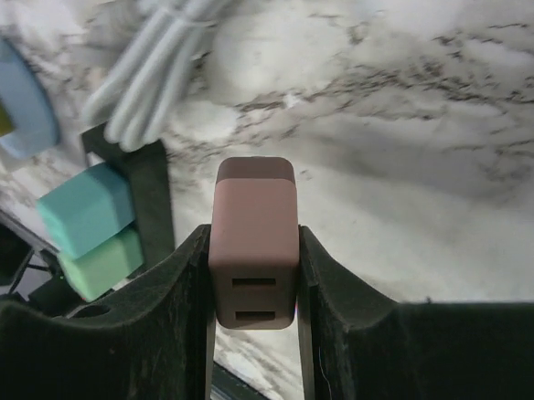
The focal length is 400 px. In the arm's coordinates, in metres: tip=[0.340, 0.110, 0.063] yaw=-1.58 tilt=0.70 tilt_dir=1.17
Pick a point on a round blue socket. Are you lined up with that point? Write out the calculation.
Round blue socket: at (3, 73)
Spot straight below the gripper: (325, 175)
Gap right in the image ≈ -0.281 m
Gap up in the image ≈ -0.006 m, after correcting for the viewing angle (in raw pixels, the point is above the landing spot)
Image right, in the arm's axes = (cos(yaw), sin(yaw)) = (cos(-1.58), sin(-1.58)) = (-0.009, -1.000)
Image up, in the arm's axes = (-sin(yaw), cos(yaw)) = (1.000, -0.009)
Move = gap right × image right + gap up × image up = -0.281 × (-0.009, -1.000) + (-0.006) × (1.000, -0.009) = (-0.003, 0.281) m
Target = tip + move = (0.340, 0.110) + (-0.003, 0.281) = (0.337, 0.391) m
Distance to move = √((-0.003)² + 0.281²) = 0.281 m
Lined up (within 0.02 m)? 0.281 ≥ 0.02, so no
